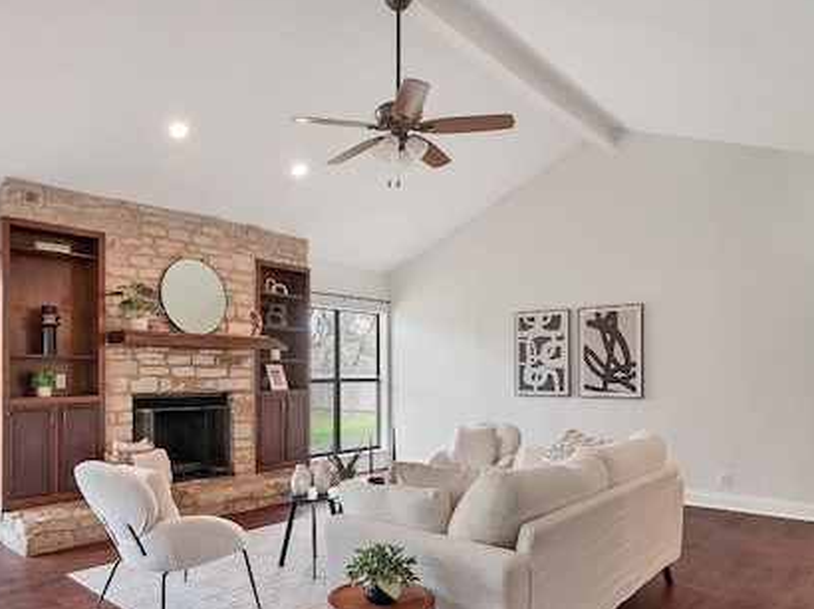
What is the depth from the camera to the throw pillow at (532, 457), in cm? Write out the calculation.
Edge pixels: (514, 457), (545, 457)
Physical span across the line of sight: about 23.2 cm
Span in the image = 545 - 514 = 31 px
Focal length: about 610 px
Distance = focal length * physical span / span in the image = 610 * 23.2 / 31 = 456.5 cm
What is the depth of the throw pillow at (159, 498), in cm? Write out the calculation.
Edge pixels: (133, 466), (153, 527)
Physical span across the line of sight: about 33.6 cm
Span in the image = sqrt((153 - 133)^2 + (527 - 466)^2) = 64 px
Distance = focal length * physical span / span in the image = 610 * 33.6 / 64 = 320.2 cm
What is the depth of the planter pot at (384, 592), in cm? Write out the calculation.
Edge pixels: (363, 591), (401, 593)
Physical span across the line of sight: about 13.8 cm
Span in the image = sqrt((401 - 363)^2 + (593 - 591)^2) = 38 px
Distance = focal length * physical span / span in the image = 610 * 13.8 / 38 = 221.5 cm
